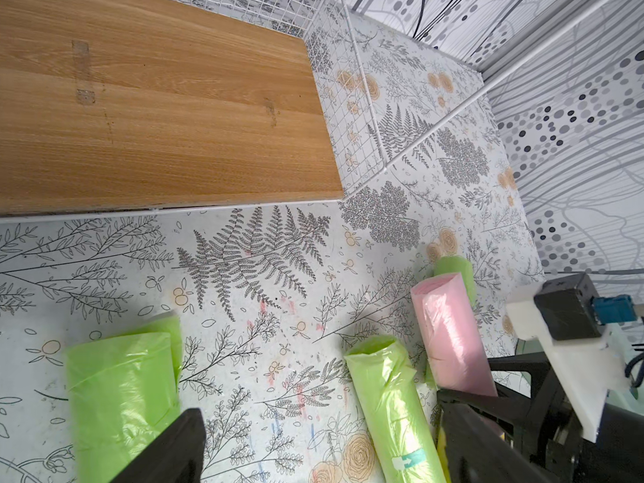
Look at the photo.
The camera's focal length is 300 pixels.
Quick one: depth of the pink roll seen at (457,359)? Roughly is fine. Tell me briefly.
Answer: Roughly 0.26 metres.
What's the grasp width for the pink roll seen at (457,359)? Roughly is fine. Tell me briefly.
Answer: The pink roll seen at (457,359): about 0.05 metres.
